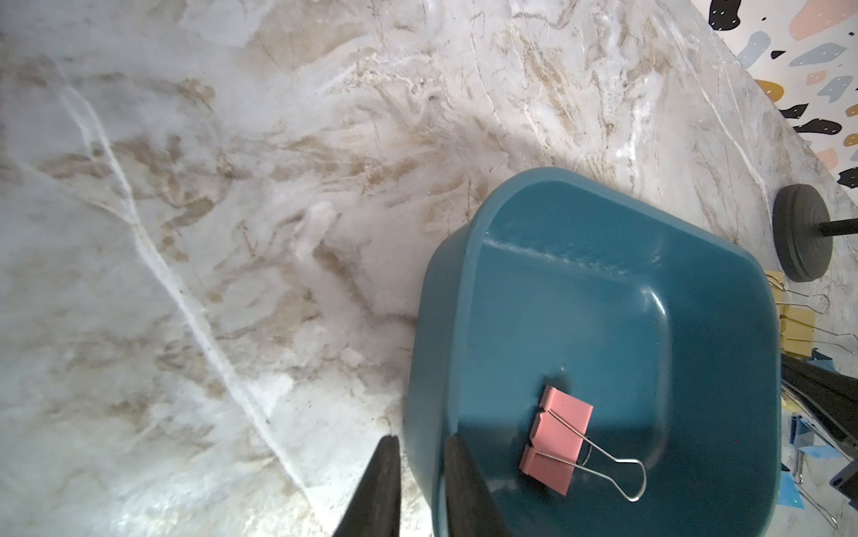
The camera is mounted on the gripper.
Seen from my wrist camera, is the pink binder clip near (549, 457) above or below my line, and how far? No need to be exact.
Down by 8 cm.
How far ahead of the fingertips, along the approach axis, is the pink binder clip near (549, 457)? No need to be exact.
Roughly 5 cm.
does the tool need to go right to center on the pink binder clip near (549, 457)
Yes.
